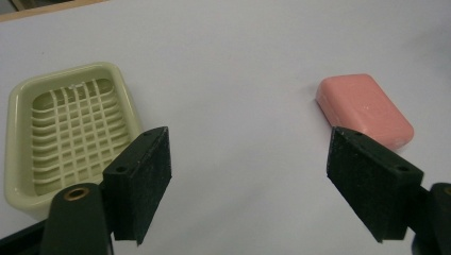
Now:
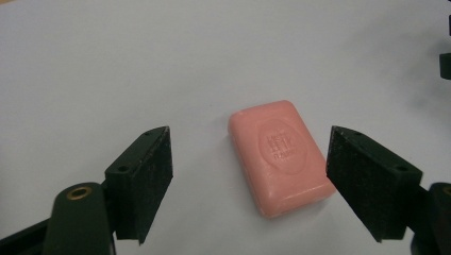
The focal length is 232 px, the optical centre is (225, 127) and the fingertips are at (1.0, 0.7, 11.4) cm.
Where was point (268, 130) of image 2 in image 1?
[355, 90]
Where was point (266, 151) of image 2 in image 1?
[356, 104]
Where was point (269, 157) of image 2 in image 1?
[359, 108]
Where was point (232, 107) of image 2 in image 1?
[320, 76]
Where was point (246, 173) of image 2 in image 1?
[337, 120]
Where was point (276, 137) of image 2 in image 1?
[361, 96]
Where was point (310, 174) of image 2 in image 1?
[391, 122]
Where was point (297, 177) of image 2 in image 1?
[382, 123]
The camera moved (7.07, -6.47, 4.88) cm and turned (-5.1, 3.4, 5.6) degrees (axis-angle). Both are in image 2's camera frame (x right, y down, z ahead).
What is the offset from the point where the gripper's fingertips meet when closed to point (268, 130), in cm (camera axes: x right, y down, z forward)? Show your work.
Same point in image 1: (355, 90)
Lens distortion: small
Corrected for the turn = (355, 90) rotated by (5.1, -3.4, -5.6) degrees = (335, 58)
Shift in y = 58 − 130 = -72 px
Pixels from centre = 58 − 127 = -69 px
Depth = (focal length × move down − pixels from centre × move ahead) / shift = (232 × (-6.47) − (-69) × 4.88) / (-72) = (-1501.04 − (-336.72)) / (-72) = -1164.32 / (-72) = 16.2 cm
Right of the camera = (x − centre x) × depth / focal length = (268 − 225) × 16.2 / 232 = 3.0 cm
Down from the camera = (y − centre y) × depth / focal length = (130 − 127) × 16.2 / 232 = 0.2 cm
From the fingertips = (right, down, depth) − fingertips = (3.0, 0.2, 16.2) − (1.0, 0.7, 11.4) = (2.0, -0.5, 4.8) cm
Between the fingers? no
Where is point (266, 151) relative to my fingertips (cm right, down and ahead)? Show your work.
Same point in image 1: (356, 104)
Lens distortion: small
Corrected for the turn = (356, 104) rotated by (5.1, -3.4, -5.6) degrees = (336, 72)
Shift in y = 72 − 151 = -79 px
Pixels from centre = 72 − 127 = -55 px
Depth = (focal length × move down − pixels from centre × move ahead) / shift = (232 × (-6.47) − (-55) × 4.88) / (-79) = (-1501.04 − (-268.4)) / (-79) = -1232.64 / (-79) = 15.6 cm
Right of the camera = (x − centre x) × depth / focal length = (266 − 225) × 15.6 / 232 = 2.8 cm
Down from the camera = (y − centre y) × depth / focal length = (151 − 127) × 15.6 / 232 = 1.6 cm
From the fingertips = (right, down, depth) − fingertips = (2.8, 1.6, 15.6) − (1.0, 0.7, 11.4) = (1.8, 0.9, 4.2) cm
Between the fingers? no
